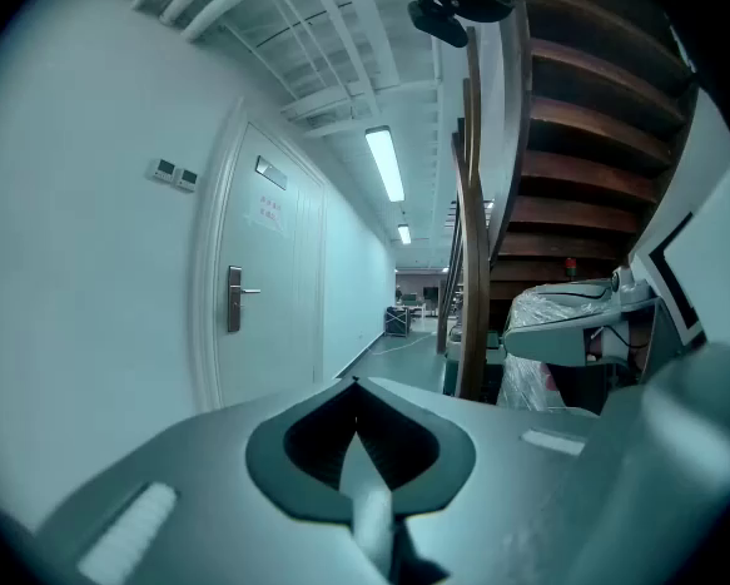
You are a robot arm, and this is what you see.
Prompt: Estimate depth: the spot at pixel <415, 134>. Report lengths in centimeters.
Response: 143.2 cm

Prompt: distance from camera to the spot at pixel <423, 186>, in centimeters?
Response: 230.8 cm

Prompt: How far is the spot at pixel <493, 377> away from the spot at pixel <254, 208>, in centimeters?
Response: 200.0 cm

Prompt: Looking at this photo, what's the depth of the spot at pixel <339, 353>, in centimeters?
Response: 200.9 cm

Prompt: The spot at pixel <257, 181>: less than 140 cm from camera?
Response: yes

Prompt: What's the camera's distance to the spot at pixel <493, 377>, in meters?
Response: 1.254 m

